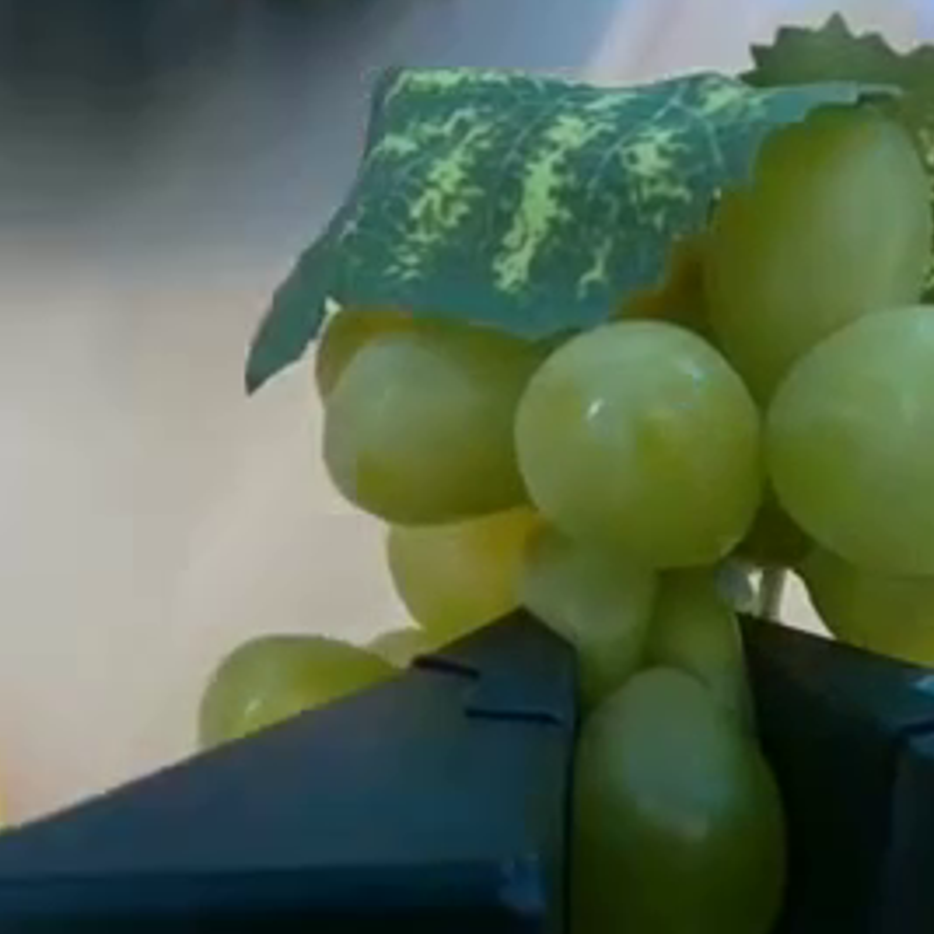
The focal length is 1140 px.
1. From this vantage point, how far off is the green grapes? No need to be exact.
The green grapes sit about 91 mm away.
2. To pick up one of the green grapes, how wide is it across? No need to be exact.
My estimate is 20 mm.
